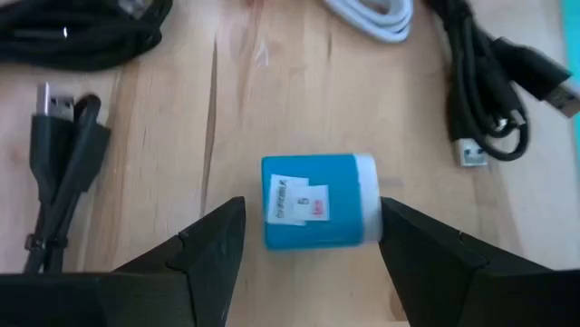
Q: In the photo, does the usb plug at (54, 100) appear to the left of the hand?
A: Yep.
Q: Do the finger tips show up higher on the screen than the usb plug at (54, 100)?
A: Nope.
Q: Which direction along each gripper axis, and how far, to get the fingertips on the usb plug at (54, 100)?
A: Left 101 mm, up 38 mm and forward 18 mm.
